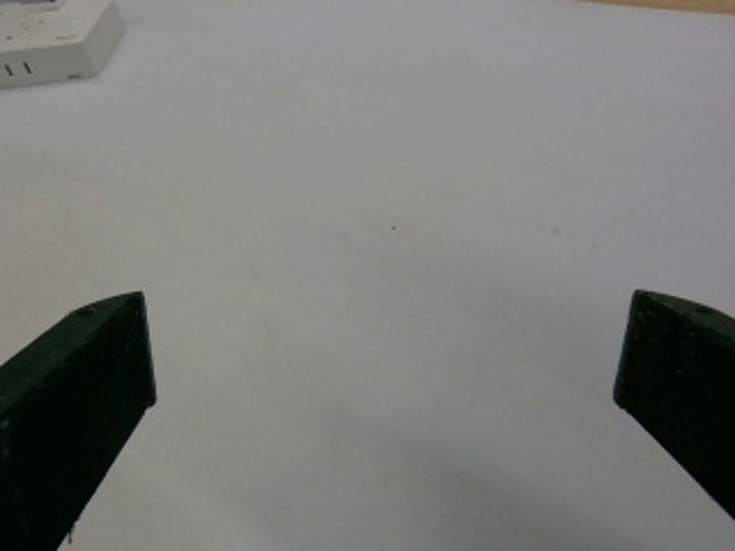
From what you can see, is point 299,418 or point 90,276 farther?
point 90,276

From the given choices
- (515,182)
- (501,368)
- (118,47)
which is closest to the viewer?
(501,368)

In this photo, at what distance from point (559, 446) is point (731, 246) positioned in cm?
10.8

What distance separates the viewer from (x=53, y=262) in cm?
20.3

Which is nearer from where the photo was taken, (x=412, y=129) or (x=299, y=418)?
(x=299, y=418)

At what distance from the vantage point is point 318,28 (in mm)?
349

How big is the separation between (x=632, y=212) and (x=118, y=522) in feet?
0.68

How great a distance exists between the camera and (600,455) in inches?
5.45

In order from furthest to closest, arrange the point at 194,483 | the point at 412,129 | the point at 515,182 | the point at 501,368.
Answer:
the point at 412,129, the point at 515,182, the point at 501,368, the point at 194,483

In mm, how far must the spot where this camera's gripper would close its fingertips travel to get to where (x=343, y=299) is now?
69

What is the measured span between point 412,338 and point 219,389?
6.5 cm

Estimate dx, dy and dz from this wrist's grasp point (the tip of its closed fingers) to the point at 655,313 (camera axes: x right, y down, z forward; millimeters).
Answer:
(47, -2, -25)

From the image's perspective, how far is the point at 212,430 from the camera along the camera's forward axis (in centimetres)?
14.8

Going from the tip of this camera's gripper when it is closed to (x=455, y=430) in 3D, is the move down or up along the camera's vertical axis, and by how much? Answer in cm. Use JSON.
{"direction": "down", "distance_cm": 3.6}

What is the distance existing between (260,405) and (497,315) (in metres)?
0.08

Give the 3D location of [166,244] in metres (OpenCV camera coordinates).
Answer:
(-0.085, -0.013, 0.206)

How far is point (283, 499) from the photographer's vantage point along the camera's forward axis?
13.4 centimetres

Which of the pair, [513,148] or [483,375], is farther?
[513,148]

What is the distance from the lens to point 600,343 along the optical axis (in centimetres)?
16.2

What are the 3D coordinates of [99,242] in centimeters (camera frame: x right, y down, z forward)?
(-11.6, -1.4, 20.9)

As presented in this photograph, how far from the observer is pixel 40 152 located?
26.3 cm

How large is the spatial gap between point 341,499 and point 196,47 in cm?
32.5

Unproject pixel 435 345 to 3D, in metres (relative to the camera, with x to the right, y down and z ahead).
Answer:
(0.022, 0.023, 0.165)

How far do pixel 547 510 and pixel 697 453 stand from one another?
0.06 metres

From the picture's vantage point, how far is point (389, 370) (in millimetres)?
159

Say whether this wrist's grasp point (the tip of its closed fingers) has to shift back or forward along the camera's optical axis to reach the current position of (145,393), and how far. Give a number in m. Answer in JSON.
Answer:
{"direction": "back", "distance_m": 0.023}

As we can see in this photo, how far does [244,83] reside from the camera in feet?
0.98
